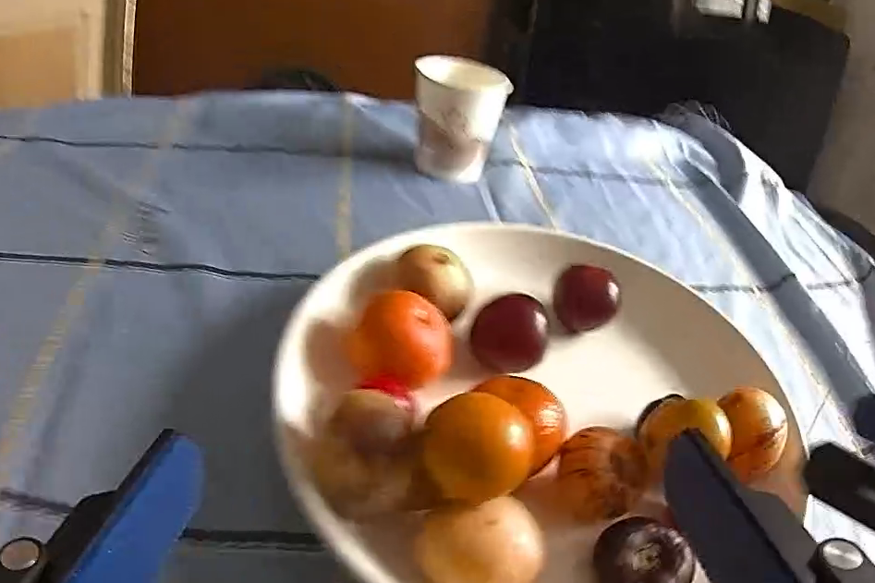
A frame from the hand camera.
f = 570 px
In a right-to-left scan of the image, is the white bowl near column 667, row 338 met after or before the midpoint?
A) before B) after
A) before

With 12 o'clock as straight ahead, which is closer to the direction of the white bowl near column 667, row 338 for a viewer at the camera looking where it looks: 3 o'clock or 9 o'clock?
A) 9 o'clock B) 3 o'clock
B) 3 o'clock

